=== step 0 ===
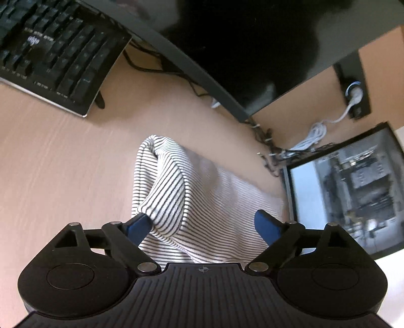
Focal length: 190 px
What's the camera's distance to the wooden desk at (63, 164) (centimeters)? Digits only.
13.8
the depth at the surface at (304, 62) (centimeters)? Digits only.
18.2
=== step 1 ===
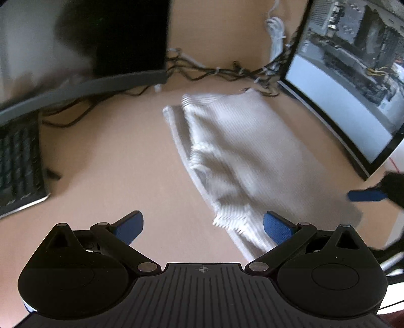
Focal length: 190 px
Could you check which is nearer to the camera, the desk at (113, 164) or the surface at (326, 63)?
desk at (113, 164)
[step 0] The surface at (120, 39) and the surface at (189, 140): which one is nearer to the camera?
surface at (120, 39)
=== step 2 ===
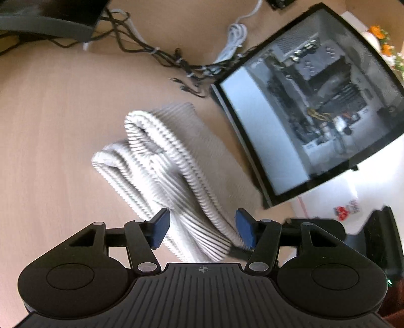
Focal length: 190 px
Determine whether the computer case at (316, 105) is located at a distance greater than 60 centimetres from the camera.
Nope.
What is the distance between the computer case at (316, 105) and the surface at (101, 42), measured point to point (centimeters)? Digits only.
45.5
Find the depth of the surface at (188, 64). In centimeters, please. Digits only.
41.9
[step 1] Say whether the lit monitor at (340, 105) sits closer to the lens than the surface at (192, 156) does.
Nope.
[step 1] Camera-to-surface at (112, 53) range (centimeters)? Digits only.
16.7
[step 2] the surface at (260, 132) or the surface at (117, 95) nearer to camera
surface at (117, 95)
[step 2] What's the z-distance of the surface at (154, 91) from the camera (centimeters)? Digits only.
31.9
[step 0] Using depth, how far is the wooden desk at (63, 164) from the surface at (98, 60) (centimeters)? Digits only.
11.9
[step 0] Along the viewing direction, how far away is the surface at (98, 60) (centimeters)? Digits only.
16.2
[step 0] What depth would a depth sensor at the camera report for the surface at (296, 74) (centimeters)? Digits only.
19.6
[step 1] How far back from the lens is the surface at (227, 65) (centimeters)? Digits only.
45.4
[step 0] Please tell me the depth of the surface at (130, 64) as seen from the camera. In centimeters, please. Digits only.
24.6
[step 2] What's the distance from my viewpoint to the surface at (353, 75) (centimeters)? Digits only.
26.3
